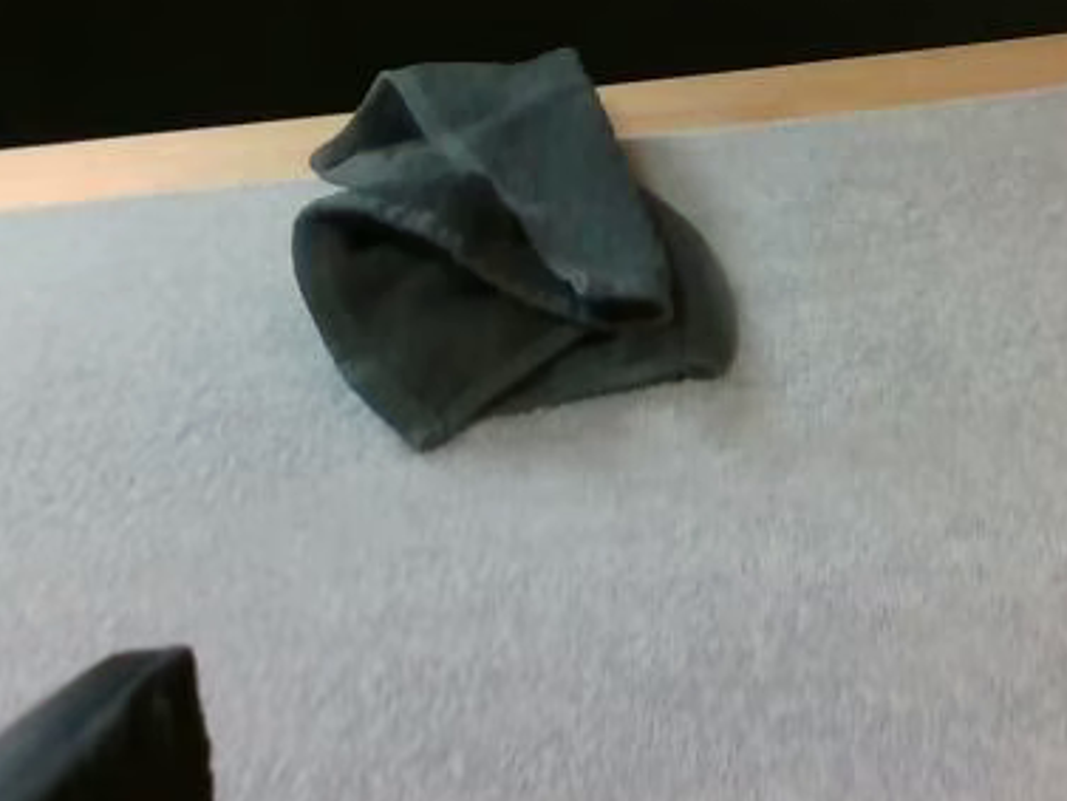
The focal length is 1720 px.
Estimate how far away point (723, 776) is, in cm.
47.8
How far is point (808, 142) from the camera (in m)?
0.72
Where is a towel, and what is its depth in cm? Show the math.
Position in the image: (488, 267)
Edge pixels: (300, 288), (654, 198)
Size in pixels = √((654 - 300)² + (288 - 198)²) = 365 px
Real size ≈ 13.6 cm
Depth = focal length × real size / size in pixels = 1720 × 13.6 / 365 = 64.1 cm
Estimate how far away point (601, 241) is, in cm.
62.3
